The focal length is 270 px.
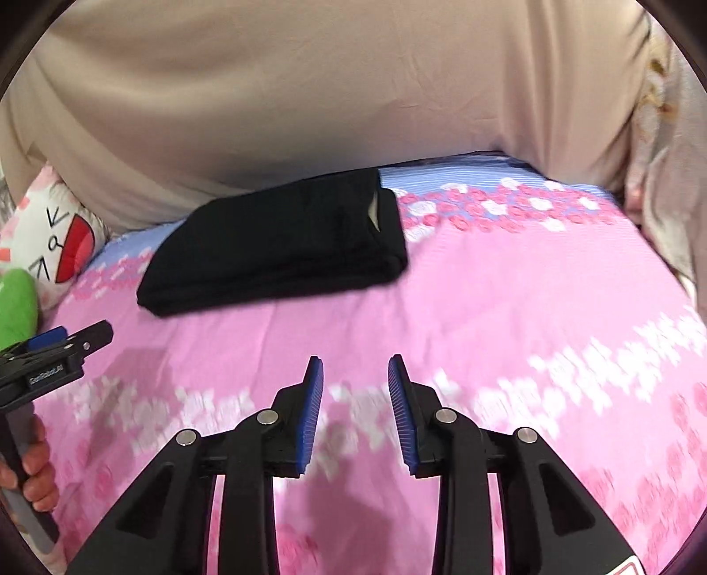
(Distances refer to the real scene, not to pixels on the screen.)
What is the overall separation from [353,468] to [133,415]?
20.7 cm

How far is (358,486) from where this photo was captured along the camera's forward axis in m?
0.14

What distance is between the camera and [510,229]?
289mm

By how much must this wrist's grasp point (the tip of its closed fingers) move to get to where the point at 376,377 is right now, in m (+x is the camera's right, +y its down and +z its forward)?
(0.014, 0.021, 0.059)

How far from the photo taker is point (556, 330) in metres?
0.19

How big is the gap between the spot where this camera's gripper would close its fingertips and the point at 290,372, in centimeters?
9.0

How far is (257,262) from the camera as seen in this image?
235mm

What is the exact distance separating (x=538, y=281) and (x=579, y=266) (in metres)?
0.07

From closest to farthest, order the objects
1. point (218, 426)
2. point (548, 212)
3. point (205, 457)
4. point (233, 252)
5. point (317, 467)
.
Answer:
point (205, 457) → point (317, 467) → point (218, 426) → point (233, 252) → point (548, 212)

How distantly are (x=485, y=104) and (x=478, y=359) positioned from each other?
13.82 inches

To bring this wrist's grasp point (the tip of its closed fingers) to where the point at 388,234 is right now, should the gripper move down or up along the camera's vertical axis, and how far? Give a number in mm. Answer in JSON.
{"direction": "up", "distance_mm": 93}

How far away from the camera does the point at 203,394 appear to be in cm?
19.1

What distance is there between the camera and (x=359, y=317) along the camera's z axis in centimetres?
23.0

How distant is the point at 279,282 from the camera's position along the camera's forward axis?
0.25 meters

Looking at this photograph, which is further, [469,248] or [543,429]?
[469,248]

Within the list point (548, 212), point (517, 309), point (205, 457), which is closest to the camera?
point (205, 457)

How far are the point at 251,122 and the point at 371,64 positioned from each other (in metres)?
0.17

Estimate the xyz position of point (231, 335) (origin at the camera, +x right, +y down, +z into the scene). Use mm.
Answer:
(-115, 36, 234)

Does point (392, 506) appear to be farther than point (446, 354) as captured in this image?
No

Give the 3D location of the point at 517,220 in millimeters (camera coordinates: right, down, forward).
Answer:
(208, -98, 299)

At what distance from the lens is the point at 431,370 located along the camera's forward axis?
0.19m

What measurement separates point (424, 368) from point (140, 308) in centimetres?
35.3

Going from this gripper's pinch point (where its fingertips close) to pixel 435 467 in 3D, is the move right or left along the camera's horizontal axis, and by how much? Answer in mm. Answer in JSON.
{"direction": "right", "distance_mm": 22}

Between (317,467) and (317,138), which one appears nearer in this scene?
(317,467)

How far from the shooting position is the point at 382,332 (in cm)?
21.6

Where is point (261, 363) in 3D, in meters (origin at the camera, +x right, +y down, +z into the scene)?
(-0.077, 0.054, 0.209)

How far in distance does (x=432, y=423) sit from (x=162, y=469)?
0.270ft
